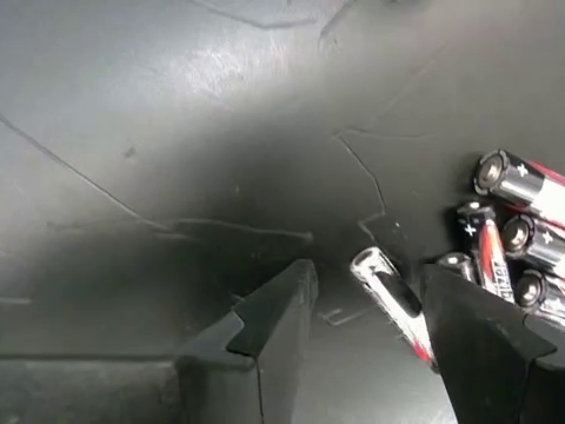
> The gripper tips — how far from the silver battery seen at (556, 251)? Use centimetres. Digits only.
5.2
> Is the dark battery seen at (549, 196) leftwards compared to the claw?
no
